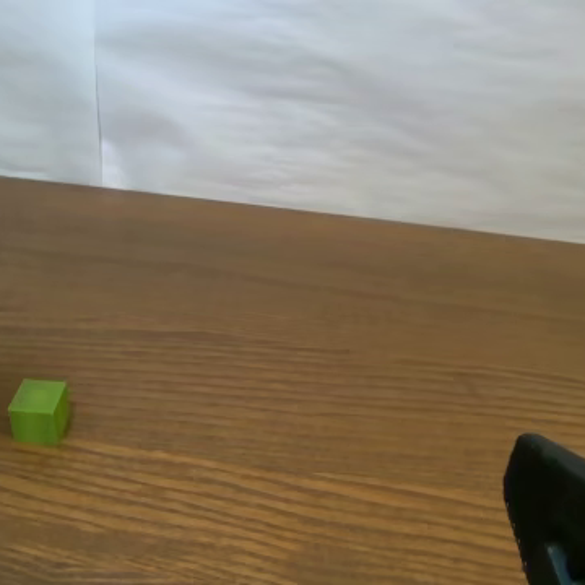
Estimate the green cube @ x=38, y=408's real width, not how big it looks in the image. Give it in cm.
~3.3 centimetres
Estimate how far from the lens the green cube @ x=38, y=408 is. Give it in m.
~0.307 metres
